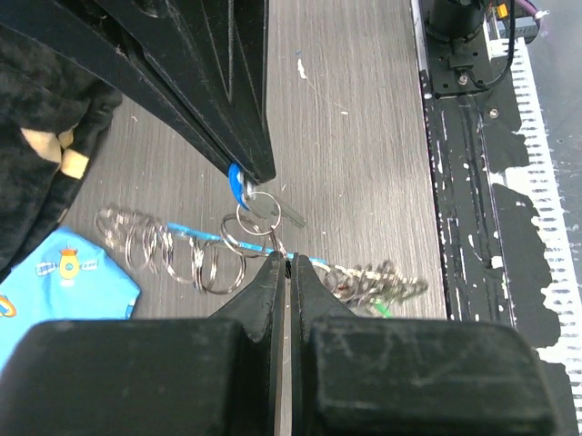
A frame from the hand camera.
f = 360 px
Prompt: Guess how far the spot at column 390, row 114 is from the lens.
Response: 17.6 inches

Prompt: Give the depth of the spot at column 101, row 292 relative to the camera.
Response: 16.9 inches

Prompt: Give me the depth of the spot at column 85, row 31.
Response: 4.0 inches

Prompt: In this picture, how far from the camera is the spot at column 433, row 263?
Response: 15.5 inches

